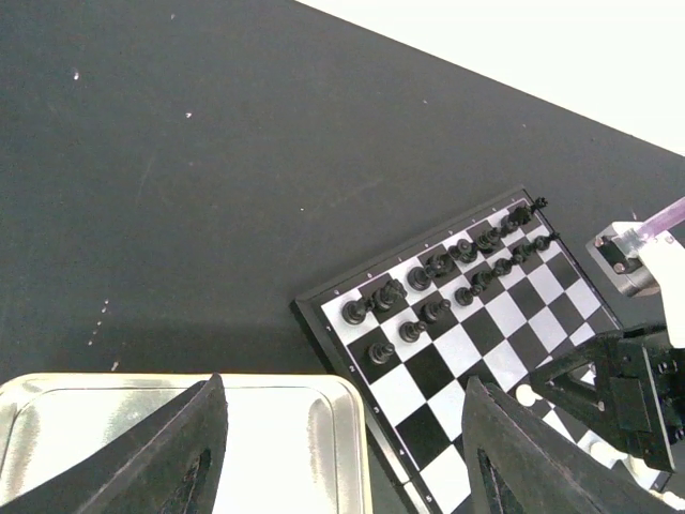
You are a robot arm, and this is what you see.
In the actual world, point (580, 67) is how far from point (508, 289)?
36.4 centimeters
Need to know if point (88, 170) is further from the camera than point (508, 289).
nope
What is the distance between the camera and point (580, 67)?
53.9 centimeters
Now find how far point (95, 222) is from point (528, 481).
30.0 centimeters
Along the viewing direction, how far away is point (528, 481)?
6.4 centimeters
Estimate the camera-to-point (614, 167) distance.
53.9 centimeters
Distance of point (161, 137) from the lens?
32.6 centimeters
